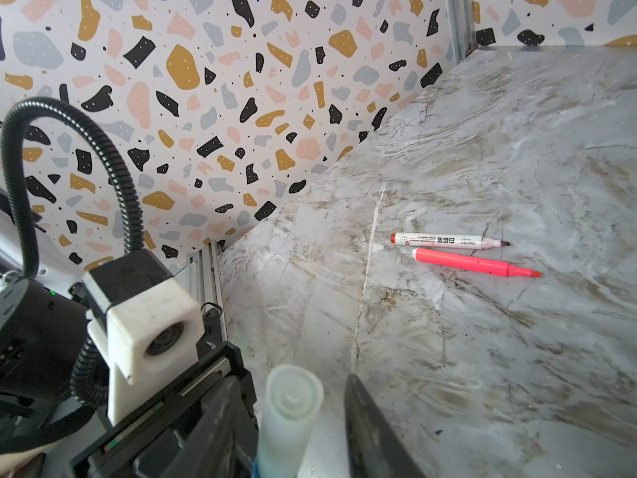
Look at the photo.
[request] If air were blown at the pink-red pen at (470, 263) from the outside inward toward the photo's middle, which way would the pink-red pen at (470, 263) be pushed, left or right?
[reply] Left
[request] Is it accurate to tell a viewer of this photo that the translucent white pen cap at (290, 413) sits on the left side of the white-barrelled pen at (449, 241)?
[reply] Yes
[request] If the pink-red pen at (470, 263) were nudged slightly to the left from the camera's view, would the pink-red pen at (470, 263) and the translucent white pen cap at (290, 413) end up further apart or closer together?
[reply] Closer together
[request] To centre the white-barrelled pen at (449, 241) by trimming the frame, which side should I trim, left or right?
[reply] Left
